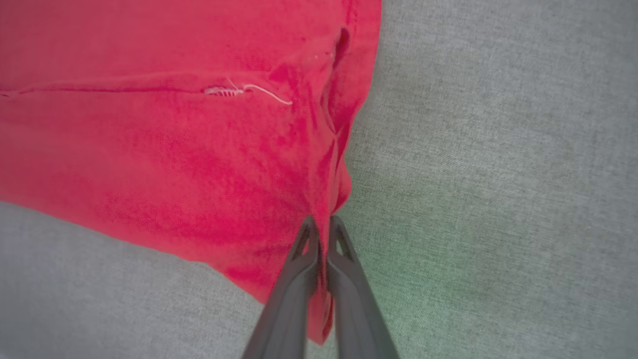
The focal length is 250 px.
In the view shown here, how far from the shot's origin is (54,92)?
148 millimetres

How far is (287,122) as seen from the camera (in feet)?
0.409

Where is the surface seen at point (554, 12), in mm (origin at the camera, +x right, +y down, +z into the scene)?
(130, -93, 128)

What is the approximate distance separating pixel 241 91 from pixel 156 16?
0.252 feet

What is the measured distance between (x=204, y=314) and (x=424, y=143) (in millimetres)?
150

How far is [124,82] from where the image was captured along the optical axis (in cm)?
14.1

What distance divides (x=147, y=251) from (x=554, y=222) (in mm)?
218

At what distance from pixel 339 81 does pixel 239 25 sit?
0.067m

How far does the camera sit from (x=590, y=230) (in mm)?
116

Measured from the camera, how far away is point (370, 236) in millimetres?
125

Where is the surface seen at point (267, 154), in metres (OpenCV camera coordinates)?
(-0.026, -0.013, 0.126)

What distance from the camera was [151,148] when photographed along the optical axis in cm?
13.5

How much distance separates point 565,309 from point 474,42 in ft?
0.466

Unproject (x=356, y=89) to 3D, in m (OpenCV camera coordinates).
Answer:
(0.019, -0.046, 0.125)

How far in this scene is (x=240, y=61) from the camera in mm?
134

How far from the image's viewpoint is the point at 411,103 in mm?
128

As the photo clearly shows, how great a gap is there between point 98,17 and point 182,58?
7.2 centimetres

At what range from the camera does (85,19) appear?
15.0 cm
